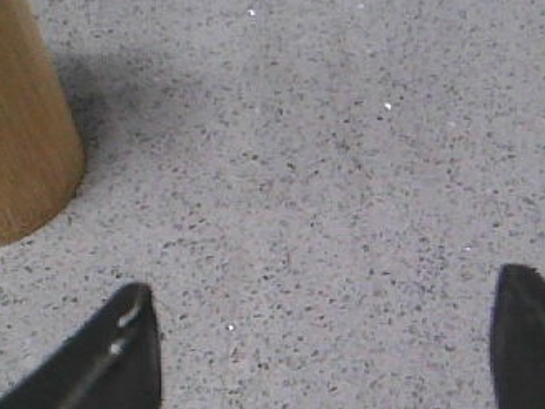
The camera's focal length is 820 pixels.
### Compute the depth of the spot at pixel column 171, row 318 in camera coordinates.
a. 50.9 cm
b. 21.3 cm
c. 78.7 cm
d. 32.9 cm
d

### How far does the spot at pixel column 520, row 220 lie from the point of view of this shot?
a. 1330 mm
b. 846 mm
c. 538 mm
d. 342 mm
d

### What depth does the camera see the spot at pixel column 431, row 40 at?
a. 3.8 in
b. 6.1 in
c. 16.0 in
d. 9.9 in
c

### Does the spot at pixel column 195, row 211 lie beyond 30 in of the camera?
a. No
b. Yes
a

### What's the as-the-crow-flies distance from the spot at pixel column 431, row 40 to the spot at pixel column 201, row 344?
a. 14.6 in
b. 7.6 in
b

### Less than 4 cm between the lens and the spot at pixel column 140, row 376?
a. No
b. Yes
a

